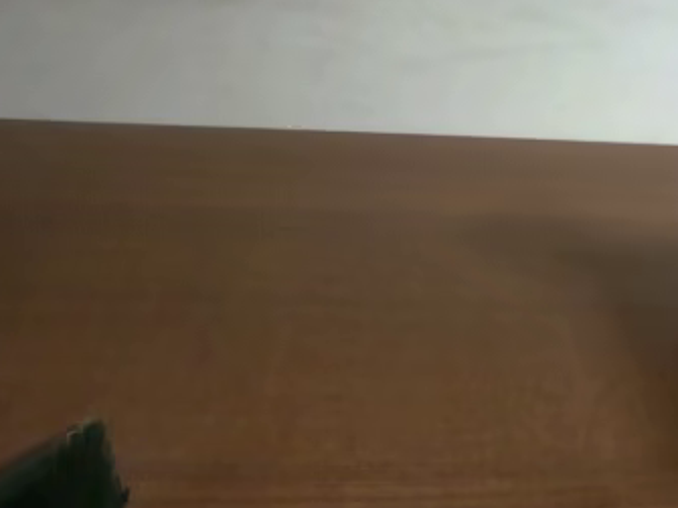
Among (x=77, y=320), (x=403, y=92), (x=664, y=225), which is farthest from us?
(x=403, y=92)

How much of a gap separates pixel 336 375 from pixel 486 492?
0.329 feet

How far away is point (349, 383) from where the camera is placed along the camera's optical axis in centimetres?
34.4

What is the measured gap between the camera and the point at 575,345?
35.8cm

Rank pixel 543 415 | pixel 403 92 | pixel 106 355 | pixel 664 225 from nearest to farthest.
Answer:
pixel 543 415 < pixel 106 355 < pixel 664 225 < pixel 403 92

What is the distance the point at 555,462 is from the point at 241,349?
174 millimetres

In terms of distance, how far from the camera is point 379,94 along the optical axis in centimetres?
60.7

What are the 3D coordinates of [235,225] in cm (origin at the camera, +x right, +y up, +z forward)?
(-7.0, 2.0, 47.9)

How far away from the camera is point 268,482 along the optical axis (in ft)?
0.98

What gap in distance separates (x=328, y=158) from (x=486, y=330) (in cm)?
25.3

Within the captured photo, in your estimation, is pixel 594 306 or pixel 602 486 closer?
pixel 602 486

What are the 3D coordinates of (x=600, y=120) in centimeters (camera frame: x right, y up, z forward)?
(24.8, 12.7, 59.3)

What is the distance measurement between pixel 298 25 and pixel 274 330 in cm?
31.6

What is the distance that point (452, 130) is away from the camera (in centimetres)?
61.7

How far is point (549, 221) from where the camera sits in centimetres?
47.1

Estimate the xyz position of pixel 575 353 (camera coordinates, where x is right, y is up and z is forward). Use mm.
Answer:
(132, -56, 353)

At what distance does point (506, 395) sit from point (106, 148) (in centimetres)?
41.9

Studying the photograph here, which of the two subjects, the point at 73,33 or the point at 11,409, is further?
the point at 73,33

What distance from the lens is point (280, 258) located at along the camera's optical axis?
0.44 metres

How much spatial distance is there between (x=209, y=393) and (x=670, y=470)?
22.4 cm

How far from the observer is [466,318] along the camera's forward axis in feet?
1.26

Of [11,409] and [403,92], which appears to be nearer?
[11,409]

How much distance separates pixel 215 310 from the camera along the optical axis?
40.0 centimetres
